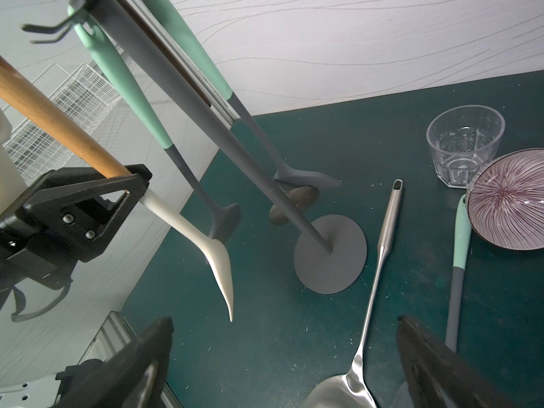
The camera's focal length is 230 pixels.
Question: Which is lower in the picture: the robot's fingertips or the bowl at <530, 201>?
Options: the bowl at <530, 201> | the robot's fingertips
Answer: the robot's fingertips

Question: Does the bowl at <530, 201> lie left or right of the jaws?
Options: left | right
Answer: right

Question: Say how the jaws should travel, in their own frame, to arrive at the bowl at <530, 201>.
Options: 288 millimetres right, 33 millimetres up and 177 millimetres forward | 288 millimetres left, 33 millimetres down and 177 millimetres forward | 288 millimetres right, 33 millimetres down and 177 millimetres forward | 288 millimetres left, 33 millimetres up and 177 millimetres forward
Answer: 288 millimetres right, 33 millimetres down and 177 millimetres forward

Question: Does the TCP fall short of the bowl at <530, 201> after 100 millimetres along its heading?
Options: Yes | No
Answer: Yes

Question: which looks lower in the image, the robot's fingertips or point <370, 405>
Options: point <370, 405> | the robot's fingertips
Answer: point <370, 405>

